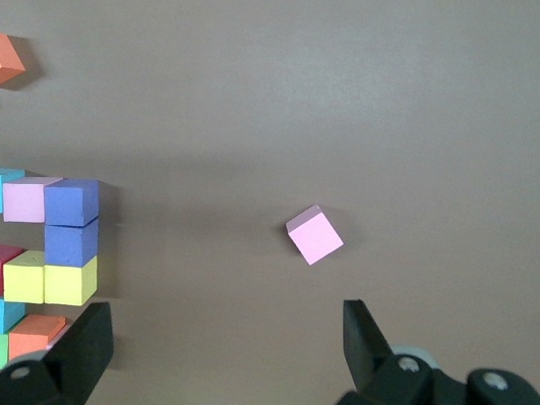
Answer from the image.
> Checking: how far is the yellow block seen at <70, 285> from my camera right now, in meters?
0.599 meters
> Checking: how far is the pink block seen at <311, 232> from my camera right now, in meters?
0.578 meters
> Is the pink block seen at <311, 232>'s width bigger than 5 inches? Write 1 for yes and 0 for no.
0
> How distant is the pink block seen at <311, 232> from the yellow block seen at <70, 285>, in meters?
0.376 meters
